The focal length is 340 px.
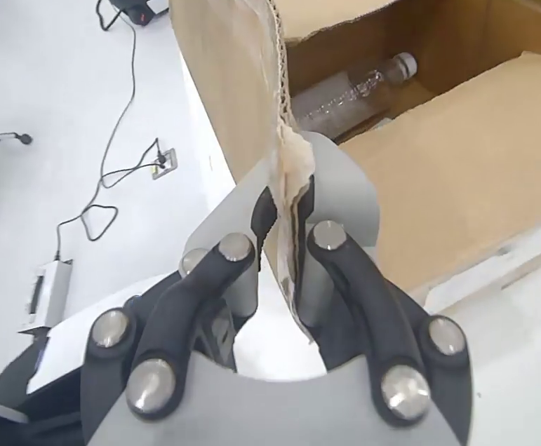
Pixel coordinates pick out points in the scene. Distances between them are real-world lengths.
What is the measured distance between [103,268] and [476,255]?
57.01 inches

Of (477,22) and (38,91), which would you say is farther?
(38,91)

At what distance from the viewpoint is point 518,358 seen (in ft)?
0.864

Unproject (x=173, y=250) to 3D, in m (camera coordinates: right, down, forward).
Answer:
(-0.364, 0.100, 1.289)

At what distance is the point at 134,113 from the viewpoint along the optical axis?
1.664 meters

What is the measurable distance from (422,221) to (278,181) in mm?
98

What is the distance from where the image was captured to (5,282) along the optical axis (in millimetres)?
1559

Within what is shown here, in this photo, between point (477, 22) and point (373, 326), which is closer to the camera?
point (373, 326)

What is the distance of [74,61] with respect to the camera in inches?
82.51

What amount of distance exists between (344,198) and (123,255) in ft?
4.636

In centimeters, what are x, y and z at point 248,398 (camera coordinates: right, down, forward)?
(-0.4, 2.9, 6.2)

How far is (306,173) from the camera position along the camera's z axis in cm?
10.1

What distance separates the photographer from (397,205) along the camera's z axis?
0.584ft

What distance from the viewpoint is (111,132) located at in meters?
1.676

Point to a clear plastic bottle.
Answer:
[355,88]

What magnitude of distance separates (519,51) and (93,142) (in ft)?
6.114

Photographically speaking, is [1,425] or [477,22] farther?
[1,425]

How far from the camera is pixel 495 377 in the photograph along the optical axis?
266 mm
